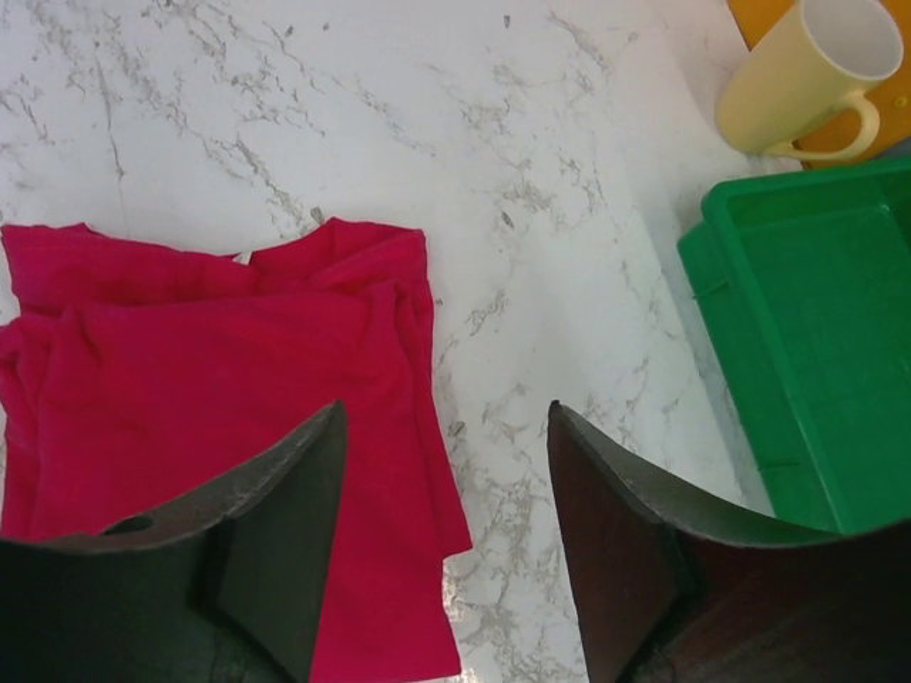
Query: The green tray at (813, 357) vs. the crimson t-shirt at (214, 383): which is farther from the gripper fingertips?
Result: green tray
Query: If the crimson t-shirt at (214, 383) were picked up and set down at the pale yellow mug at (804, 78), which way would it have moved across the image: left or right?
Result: right
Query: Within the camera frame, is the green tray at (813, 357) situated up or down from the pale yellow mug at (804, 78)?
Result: down
